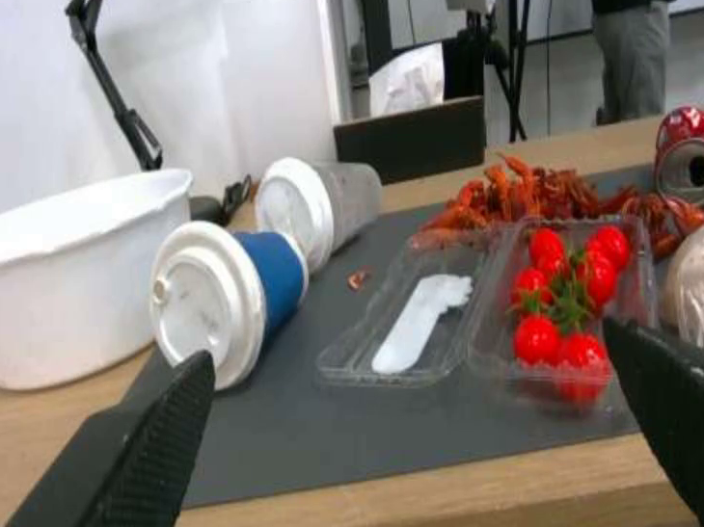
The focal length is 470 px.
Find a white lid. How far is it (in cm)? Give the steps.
Position in the image: (207, 290)
Opposite edges: (149, 305), (264, 305)
Size in pixels = 264 − 149 = 115 px
Actual size ≈ 8.2 cm
Depth = focal length × actual size / size in pixels = 470 × 8.2 / 115 = 33.5 cm
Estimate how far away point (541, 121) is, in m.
2.680
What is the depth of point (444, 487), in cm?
23.5
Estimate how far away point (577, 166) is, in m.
0.668
